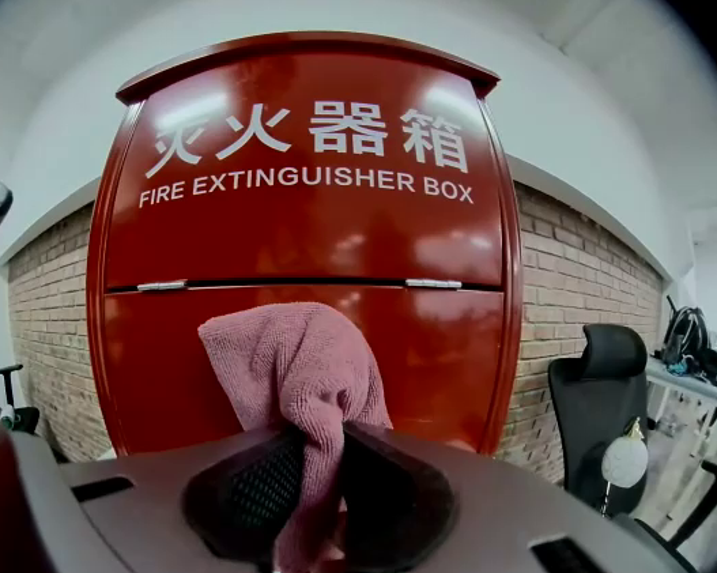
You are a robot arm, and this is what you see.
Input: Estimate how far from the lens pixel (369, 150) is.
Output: Pixel (369, 150) appears at a camera distance of 11.5 centimetres.
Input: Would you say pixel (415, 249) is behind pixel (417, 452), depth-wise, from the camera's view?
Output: yep
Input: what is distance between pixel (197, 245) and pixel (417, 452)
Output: A string stretched from pixel (197, 245) to pixel (417, 452) would measure 14.6 centimetres.
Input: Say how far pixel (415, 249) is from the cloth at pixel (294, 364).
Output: A string stretched from pixel (415, 249) to the cloth at pixel (294, 364) would measure 9.0 centimetres.
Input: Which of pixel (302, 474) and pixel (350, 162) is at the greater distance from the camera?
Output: From the camera's viewpoint, the farther of pixel (302, 474) and pixel (350, 162) is pixel (350, 162).
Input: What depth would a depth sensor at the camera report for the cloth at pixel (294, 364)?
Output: The distance from the camera to the cloth at pixel (294, 364) is 9.2 centimetres.
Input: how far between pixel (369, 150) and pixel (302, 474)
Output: The Euclidean distance from pixel (369, 150) to pixel (302, 474) measures 18.1 centimetres.
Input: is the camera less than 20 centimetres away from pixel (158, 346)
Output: yep
